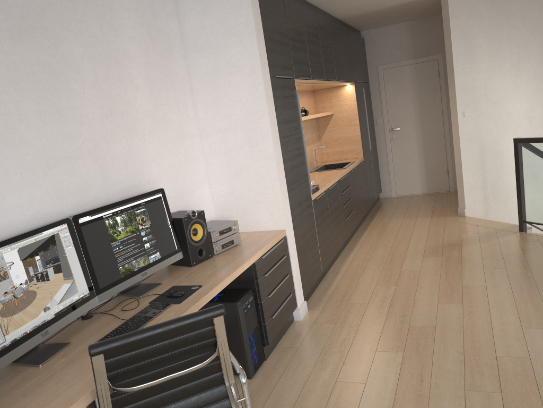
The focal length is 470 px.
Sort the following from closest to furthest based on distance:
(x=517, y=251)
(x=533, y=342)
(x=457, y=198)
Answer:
(x=533, y=342)
(x=517, y=251)
(x=457, y=198)

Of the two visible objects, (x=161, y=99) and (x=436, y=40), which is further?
(x=436, y=40)

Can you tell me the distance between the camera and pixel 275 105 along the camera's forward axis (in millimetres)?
3615

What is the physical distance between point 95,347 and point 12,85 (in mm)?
1375

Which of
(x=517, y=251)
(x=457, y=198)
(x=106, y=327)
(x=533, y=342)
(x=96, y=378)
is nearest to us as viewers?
(x=96, y=378)

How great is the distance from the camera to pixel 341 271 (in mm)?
4713

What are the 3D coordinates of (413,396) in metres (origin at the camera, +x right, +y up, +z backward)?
(0.78, -1.05, -2.58)

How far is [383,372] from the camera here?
285 centimetres

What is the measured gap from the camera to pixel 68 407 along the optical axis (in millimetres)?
1613

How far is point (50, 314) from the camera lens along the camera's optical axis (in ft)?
6.83

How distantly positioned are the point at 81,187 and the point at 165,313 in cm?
82

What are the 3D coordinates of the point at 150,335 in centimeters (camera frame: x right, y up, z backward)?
(-40, -43, -155)

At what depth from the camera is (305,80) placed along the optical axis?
14.4 ft

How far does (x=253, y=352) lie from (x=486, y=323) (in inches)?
63.4

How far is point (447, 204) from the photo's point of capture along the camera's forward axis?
673 centimetres

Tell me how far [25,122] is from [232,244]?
157 cm

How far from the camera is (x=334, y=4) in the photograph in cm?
517

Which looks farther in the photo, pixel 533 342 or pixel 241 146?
pixel 241 146

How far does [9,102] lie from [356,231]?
463cm

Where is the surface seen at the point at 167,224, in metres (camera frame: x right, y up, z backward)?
(-0.64, -0.13, -2.92)

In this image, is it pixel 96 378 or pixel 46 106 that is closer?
pixel 96 378

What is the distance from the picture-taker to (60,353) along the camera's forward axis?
6.73 ft

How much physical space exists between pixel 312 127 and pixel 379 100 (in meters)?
1.71
